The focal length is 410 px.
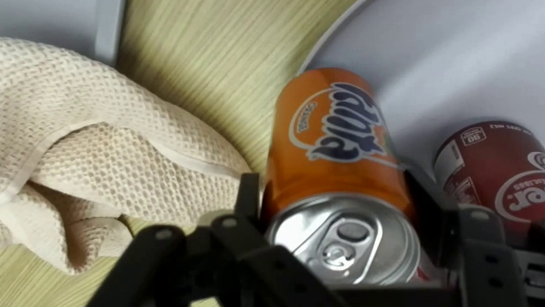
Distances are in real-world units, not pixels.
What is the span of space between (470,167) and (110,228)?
0.828 ft

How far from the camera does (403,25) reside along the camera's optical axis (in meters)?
0.21

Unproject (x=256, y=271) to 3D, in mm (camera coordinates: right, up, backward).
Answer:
(-4, -26, -89)

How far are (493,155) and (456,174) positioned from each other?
0.75 inches

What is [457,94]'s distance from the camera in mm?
230

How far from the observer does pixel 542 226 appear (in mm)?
120

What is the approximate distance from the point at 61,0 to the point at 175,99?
0.279 ft

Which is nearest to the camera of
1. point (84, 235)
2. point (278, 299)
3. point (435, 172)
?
point (278, 299)

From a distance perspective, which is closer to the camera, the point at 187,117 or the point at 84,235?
the point at 187,117

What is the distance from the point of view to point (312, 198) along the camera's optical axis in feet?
0.43

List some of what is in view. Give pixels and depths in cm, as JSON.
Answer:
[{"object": "orange Fanta can", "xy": [333, 137], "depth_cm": 15.2}, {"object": "crumpled cream cloth", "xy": [119, 170], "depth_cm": 25.3}]

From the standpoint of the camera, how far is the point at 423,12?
20.7cm

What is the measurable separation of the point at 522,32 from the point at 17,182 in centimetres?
29.6

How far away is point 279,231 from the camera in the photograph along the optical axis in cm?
13.4

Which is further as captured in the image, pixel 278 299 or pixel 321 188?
pixel 321 188

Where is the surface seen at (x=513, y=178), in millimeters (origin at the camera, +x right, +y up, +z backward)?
(107, -11, -186)

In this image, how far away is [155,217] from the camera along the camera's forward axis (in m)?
0.26

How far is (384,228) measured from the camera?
133mm
